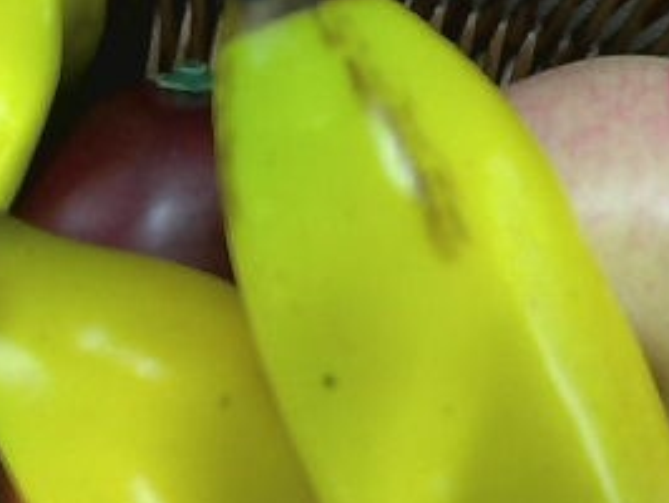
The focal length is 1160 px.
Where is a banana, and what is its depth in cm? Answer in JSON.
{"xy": [443, 338], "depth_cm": 11.5}
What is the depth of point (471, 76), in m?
0.125
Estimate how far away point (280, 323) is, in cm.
12.0
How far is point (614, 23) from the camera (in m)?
0.205
